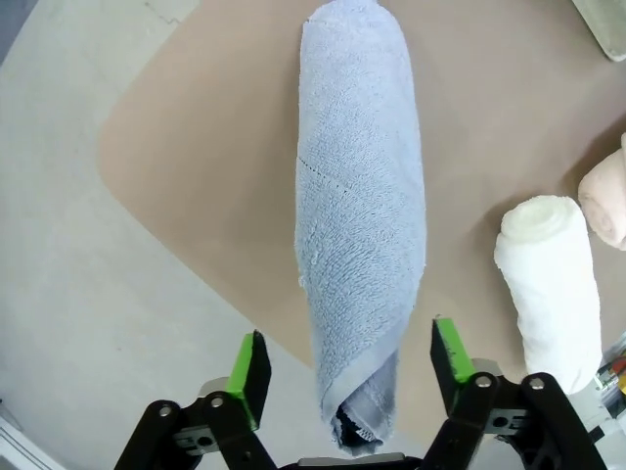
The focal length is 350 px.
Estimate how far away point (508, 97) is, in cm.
24.1
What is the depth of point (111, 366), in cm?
152.2
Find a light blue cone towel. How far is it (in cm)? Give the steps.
Pixel: (362, 196)
Opposite edges: (295, 227), (425, 227)
Span in pixels = 425 - 295 = 130 px
Actual span ≈ 5.7 cm
Distance from the camera = focal length · actual span / span in pixels = 350 · 5.7 / 130 = 15.3 cm
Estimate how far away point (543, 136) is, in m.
0.25
